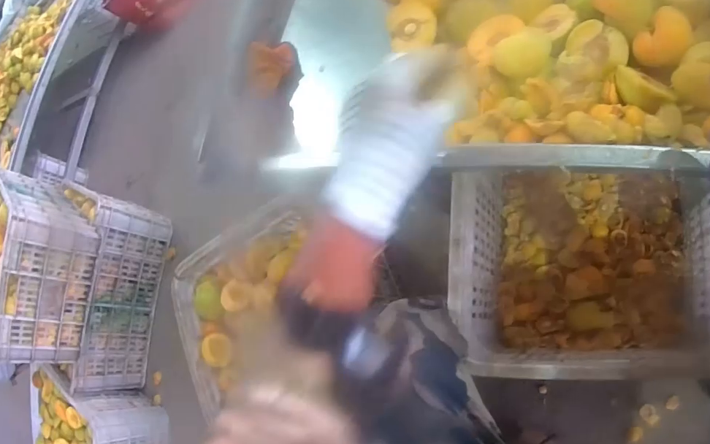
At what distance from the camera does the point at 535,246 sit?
71.1cm

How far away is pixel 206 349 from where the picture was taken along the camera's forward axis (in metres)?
0.748

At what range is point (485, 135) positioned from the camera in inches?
15.27

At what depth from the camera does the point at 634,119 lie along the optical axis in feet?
1.028

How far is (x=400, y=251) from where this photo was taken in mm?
851

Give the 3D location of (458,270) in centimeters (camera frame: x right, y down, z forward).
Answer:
(12.6, 6.0, 53.6)

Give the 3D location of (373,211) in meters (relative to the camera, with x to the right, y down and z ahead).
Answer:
(0.012, -0.006, 0.279)

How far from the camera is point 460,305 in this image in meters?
0.524

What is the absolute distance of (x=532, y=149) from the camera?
347 mm

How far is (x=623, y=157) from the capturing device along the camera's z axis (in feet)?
1.027

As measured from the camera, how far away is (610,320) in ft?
2.093

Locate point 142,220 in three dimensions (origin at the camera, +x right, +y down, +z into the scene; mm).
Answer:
(-602, -11, 1149)
